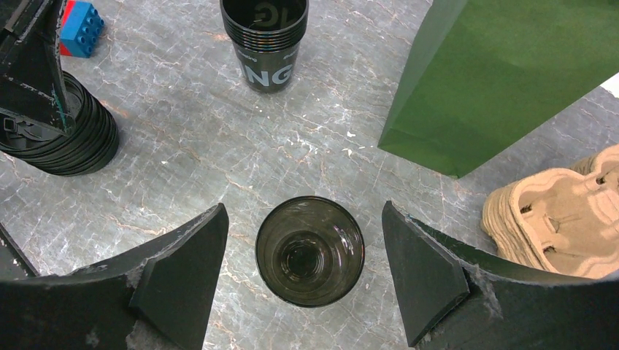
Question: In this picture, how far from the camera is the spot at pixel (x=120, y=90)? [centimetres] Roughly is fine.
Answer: 40 cm.

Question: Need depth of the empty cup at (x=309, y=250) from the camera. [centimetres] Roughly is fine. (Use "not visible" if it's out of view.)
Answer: 34 cm.

